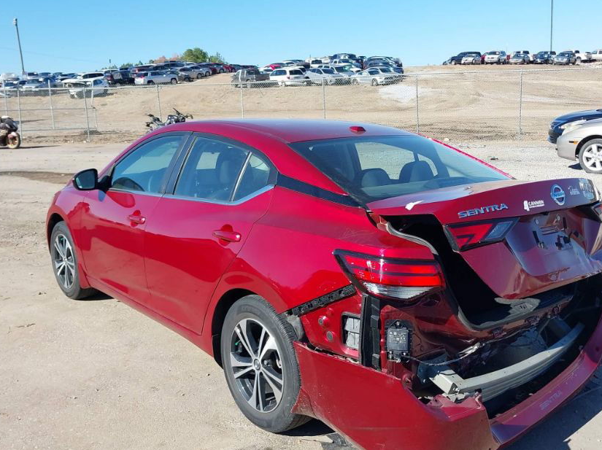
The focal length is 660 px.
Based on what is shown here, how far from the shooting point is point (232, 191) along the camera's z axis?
4.00m

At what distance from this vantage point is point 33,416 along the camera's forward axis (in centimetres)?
398

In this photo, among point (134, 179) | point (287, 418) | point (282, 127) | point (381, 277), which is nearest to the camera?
point (381, 277)

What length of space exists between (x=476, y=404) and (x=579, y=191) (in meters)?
1.40

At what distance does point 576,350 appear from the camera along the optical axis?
380 cm

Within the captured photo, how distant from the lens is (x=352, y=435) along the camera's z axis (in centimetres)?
307

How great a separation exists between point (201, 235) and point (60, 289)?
2925 millimetres

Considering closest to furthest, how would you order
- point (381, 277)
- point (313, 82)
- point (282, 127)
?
point (381, 277), point (282, 127), point (313, 82)

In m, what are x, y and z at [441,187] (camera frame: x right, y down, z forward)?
(0.84, -0.23, 3.88)

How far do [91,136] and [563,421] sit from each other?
25298 mm

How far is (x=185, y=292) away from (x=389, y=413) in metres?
1.75

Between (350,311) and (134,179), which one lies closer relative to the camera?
(350,311)

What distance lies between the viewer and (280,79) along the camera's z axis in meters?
44.3

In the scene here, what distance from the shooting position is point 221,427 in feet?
12.5

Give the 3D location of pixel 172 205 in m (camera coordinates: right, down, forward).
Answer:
(-0.85, -0.13, 4.38)

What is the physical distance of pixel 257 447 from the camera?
358 centimetres

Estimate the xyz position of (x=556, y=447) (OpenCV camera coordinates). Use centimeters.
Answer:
(137, 119, 349)

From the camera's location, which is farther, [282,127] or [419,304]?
[282,127]

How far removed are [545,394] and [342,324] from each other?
3.93ft

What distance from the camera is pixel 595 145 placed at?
12273mm

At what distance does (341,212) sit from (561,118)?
14995 millimetres

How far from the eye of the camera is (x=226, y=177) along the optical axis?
13.5ft

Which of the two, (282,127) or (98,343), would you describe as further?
(98,343)
